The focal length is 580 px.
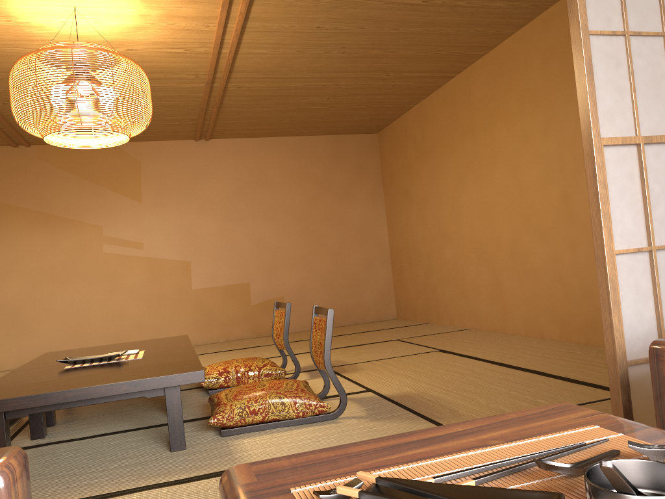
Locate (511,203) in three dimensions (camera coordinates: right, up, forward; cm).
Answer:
(154, 50, 495)

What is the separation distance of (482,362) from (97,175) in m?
5.00

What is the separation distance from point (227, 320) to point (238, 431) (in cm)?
441

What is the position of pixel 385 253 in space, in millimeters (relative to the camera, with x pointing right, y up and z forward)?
(707, 106, 7690)

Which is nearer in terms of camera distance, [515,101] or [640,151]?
[640,151]

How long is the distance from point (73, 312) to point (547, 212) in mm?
5195

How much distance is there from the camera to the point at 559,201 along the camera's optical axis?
4.36m

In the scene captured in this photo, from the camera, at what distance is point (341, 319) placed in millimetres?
7480

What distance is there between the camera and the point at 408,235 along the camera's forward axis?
707 cm

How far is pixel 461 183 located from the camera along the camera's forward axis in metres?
5.73

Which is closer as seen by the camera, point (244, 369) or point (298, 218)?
point (244, 369)

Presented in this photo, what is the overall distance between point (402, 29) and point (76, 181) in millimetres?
4257

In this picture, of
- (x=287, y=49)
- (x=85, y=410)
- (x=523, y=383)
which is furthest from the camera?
(x=287, y=49)

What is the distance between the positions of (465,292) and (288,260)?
95.8 inches

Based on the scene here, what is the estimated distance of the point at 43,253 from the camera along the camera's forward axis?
6537 millimetres

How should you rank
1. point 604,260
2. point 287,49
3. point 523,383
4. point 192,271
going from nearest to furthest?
point 604,260 → point 523,383 → point 287,49 → point 192,271

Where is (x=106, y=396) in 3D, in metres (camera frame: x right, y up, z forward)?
(-0.99, -0.60, 2.53)

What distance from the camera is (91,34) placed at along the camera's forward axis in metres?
3.92

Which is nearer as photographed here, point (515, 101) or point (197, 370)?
point (197, 370)

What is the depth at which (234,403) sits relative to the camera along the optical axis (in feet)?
9.09

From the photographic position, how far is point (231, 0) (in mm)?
3656

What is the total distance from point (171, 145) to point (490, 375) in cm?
499

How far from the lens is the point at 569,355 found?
153 inches
